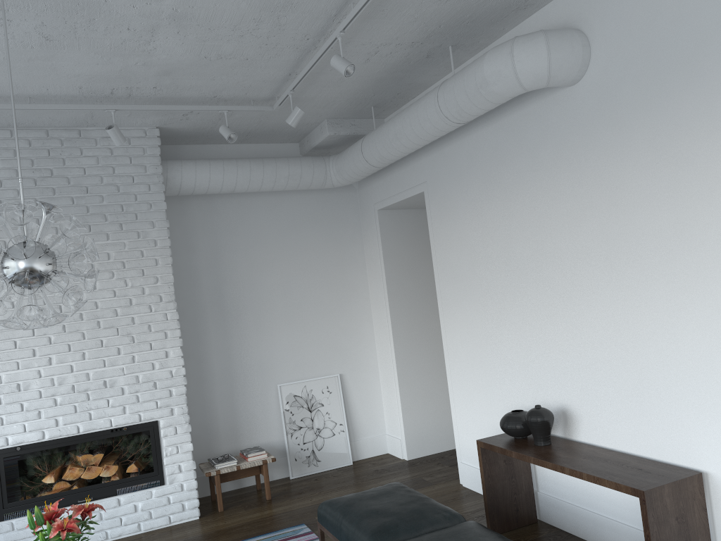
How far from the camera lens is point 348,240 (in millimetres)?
6393

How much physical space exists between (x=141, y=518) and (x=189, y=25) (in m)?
3.67

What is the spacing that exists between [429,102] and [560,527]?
291cm

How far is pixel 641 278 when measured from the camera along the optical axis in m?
3.26

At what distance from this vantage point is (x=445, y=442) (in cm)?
620

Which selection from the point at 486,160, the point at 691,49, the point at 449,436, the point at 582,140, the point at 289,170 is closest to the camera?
the point at 691,49

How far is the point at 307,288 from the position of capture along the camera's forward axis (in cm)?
618

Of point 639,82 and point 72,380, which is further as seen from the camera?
point 72,380

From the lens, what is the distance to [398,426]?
20.1 feet

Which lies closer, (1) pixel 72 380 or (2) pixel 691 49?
(2) pixel 691 49

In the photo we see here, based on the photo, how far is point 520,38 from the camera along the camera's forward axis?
11.4 ft

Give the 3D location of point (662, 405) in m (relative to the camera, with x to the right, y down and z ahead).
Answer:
(1.55, 0.69, 3.21)

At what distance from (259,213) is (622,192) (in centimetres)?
362

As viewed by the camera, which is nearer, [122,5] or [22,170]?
[122,5]

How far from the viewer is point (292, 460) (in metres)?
5.90

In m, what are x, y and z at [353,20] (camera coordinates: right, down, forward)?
(-0.04, -1.37, 3.41)

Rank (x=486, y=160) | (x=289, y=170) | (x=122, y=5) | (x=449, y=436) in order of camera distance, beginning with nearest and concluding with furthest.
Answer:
(x=122, y=5) < (x=486, y=160) < (x=289, y=170) < (x=449, y=436)

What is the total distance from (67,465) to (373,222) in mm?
3390

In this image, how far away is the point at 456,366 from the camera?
5.02 m

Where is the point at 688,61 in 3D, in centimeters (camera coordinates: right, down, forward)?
(152, -97, 289)

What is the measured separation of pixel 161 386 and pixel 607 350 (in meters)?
3.38

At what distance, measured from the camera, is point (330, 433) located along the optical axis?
608 cm

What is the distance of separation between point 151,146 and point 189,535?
10.1ft
